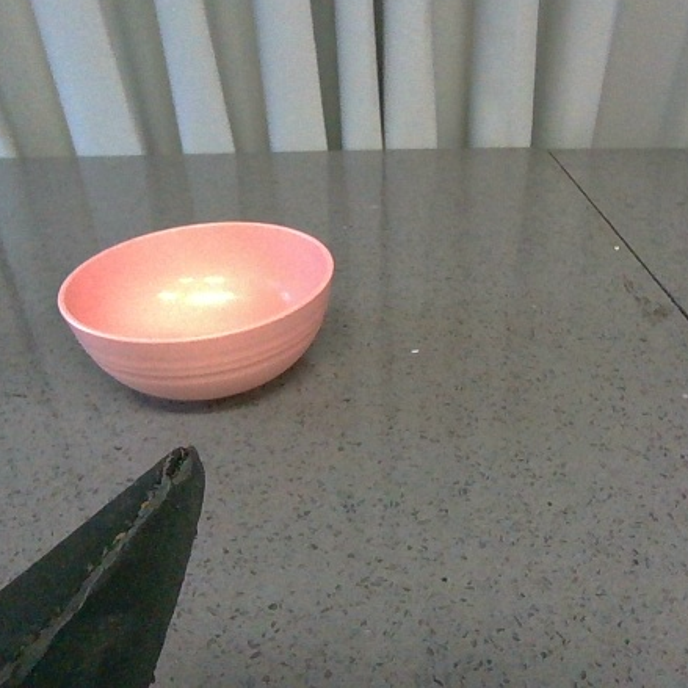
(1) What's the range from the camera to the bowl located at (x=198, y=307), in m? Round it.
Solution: The depth is 0.38m.
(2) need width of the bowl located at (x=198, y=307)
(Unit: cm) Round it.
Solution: Around 12cm across.
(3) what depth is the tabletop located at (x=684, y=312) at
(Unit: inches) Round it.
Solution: The depth is 16in.
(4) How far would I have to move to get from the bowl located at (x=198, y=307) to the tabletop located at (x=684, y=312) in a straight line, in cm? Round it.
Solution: Close to 30cm.
